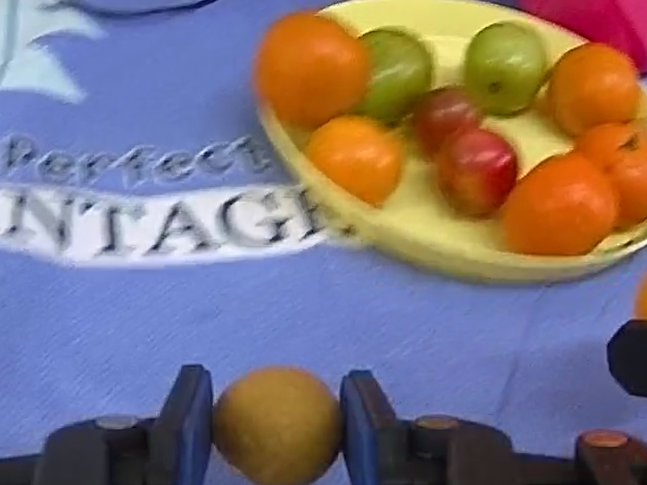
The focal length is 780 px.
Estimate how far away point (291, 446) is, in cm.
13.5
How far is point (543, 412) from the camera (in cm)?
20.8
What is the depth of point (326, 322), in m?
0.236
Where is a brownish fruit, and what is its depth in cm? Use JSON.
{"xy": [276, 429], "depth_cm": 13.5}
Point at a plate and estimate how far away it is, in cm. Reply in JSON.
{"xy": [455, 243], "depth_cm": 24.5}
